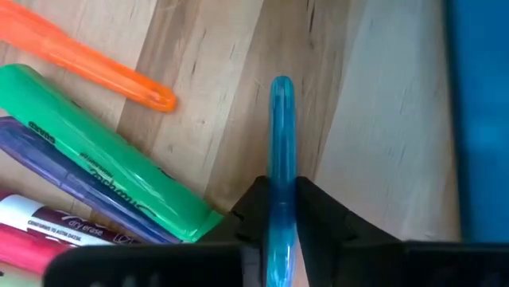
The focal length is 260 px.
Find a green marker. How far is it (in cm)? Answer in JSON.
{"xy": [34, 102], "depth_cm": 8.0}
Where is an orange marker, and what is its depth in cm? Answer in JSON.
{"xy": [27, 31], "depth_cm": 8.1}
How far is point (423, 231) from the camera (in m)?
0.094
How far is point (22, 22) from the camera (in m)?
0.081
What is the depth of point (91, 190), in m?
0.084
